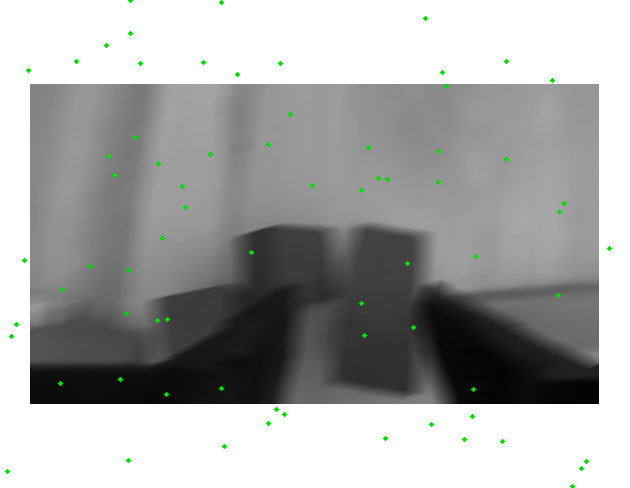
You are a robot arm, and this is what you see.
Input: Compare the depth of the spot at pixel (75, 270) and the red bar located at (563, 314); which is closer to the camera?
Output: the red bar located at (563, 314)
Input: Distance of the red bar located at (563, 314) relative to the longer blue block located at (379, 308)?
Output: 7.2 cm
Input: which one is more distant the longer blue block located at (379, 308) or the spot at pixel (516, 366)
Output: the longer blue block located at (379, 308)
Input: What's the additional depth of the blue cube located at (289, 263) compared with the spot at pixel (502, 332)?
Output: 5.8 cm
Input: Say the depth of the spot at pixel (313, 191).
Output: 15.3 cm
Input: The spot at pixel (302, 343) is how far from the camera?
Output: 14.4 cm
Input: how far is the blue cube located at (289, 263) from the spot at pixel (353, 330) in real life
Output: 3.5 cm
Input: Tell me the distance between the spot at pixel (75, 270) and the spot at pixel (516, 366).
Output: 17.8 cm
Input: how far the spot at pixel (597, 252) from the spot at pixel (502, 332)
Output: 10.4 cm
